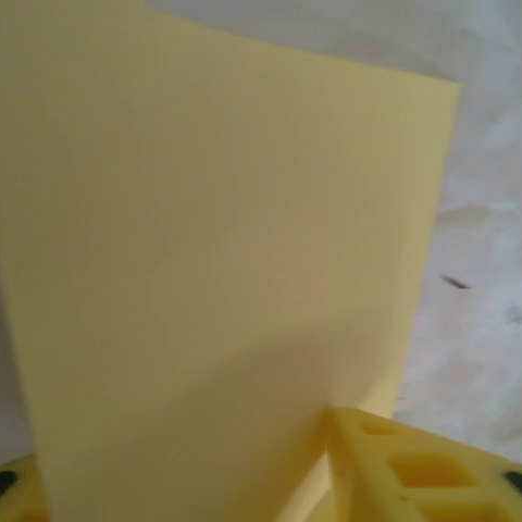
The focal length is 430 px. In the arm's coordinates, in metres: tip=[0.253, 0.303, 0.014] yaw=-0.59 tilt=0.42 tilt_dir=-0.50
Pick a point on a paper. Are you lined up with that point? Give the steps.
Paper: at (204, 218)
Going straight down, the gripper lands at: (262, 427)
Gap right in the image ≈ -0.011 m
Gap up in the image ≈ 0.050 m
Image right, in the arm's axes = (cos(yaw), sin(yaw)) = (cos(-0.59), sin(-0.59)) = (0.831, -0.556)
Image up, in the arm's axes = (-sin(yaw), cos(yaw)) = (0.556, 0.831)
Move = gap right × image right + gap up × image up = -0.011 × (0.831, -0.556) + 0.050 × (0.556, 0.831) = (0.019, 0.048) m
Goal = tip + move = (0.253, 0.303) + (0.019, 0.048) = (0.272, 0.351) m
Length of the move = √(0.019² + 0.048²) = 0.052 m
Lined up (within 0.02 m)? 0.052 ≥ 0.02, so no
